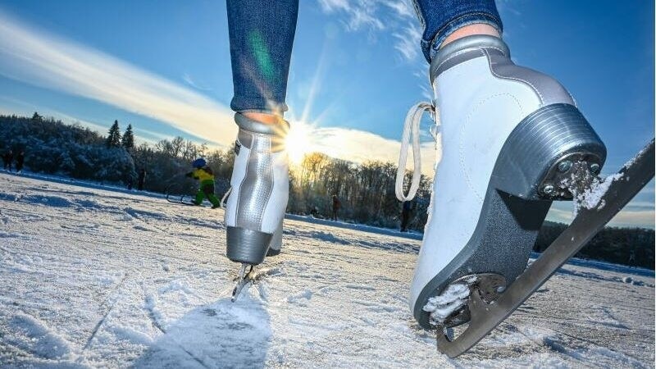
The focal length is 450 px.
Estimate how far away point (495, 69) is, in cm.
41.0
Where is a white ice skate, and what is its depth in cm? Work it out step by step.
Position in the image: (490, 175)
Endpoints: (451, 353), (505, 45)
Apparent span = sqrt((505 - 451)**2 + (353 - 45)**2) = 313 px
Actual span ~ 28.3 cm
Depth = focal length * actual span / apparent span = 450 * 28.3 / 313 = 40.7 cm
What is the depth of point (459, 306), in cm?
42.4
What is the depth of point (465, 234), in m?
0.415
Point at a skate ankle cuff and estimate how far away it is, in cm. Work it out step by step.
Position in the image: (464, 52)
Endpoints: (430, 65), (500, 38)
Apparent span = sqrt((500 - 430)**2 + (65 - 38)**2) = 75 px
Actual span ~ 7.1 cm
Depth = focal length * actual span / apparent span = 450 * 7.1 / 75 = 42.6 cm
